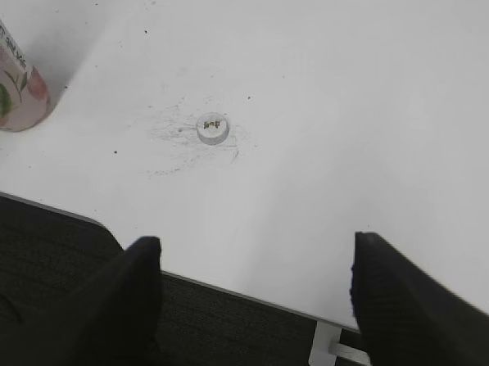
- Along the approach axis, how far is the bottle at x=24, y=93 ahead of the jaws?
- ~25.8 centimeters
- how far left or right do the fingers have to go to be in line with the bottle at x=24, y=93
- left: 19.9 centimeters
